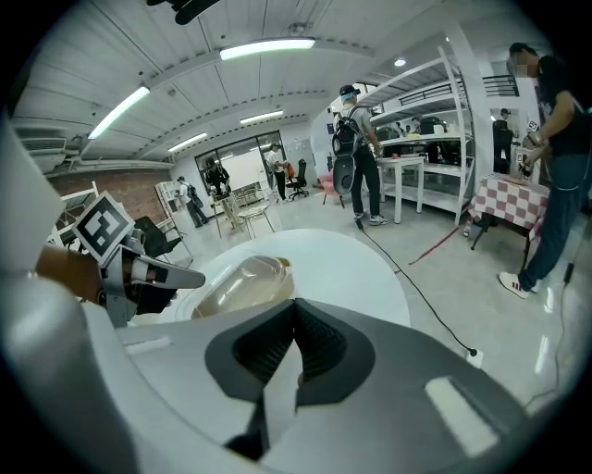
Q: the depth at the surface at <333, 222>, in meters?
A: Close to 2.010 m.
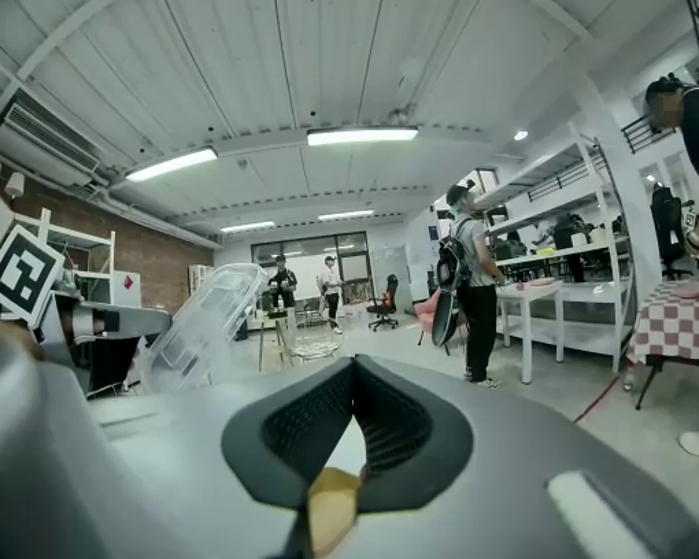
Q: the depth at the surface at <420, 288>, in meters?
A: Close to 5.175 m.
